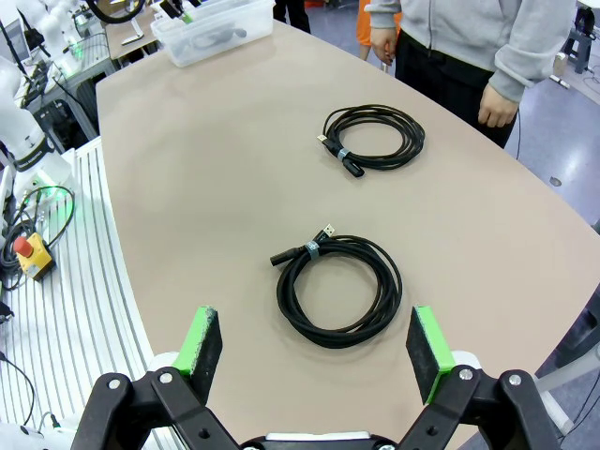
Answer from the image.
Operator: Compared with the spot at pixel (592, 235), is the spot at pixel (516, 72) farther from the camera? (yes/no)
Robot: Yes
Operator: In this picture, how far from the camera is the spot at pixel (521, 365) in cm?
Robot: 29.5
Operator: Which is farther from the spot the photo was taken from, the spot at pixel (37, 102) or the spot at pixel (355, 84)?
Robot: spot at pixel (37, 102)
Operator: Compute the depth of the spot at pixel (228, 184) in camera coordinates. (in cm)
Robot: 49.7
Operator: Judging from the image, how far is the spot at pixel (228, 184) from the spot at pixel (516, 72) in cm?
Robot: 57.9
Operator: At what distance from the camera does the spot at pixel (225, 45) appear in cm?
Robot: 79.0
